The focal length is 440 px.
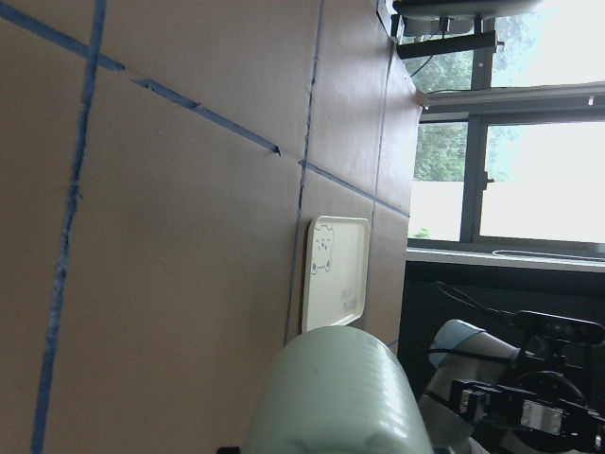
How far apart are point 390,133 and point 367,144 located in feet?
0.672

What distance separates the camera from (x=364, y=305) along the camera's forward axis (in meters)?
1.046

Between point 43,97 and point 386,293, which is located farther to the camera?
point 386,293

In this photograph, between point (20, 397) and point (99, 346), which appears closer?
point (20, 397)

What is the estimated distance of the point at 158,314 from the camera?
43.6 centimetres

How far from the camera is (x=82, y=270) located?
0.357 m

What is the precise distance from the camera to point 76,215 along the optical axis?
1.143ft

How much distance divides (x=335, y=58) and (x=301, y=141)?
20.7cm

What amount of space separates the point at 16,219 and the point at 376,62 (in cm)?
88.2

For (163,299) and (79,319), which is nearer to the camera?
(79,319)

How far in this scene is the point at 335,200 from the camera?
0.837 m

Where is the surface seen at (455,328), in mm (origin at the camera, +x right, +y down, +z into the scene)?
(240, 156, 695)

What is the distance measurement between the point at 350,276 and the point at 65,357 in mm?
660

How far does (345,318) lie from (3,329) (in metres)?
0.706

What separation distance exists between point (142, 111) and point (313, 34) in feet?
1.327

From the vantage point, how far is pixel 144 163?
0.408 meters

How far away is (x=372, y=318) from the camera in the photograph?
112.0 cm

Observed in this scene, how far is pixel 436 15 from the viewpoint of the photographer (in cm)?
101.9

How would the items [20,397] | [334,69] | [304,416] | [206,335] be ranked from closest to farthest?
1. [304,416]
2. [20,397]
3. [206,335]
4. [334,69]

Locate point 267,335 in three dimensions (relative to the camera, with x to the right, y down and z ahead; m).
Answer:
(-0.051, 0.153, 0.637)

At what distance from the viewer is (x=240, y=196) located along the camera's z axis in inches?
21.73

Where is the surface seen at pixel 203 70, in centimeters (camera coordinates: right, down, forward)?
(-10.7, -17.2, 47.5)

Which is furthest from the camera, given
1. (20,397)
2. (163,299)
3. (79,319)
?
(163,299)
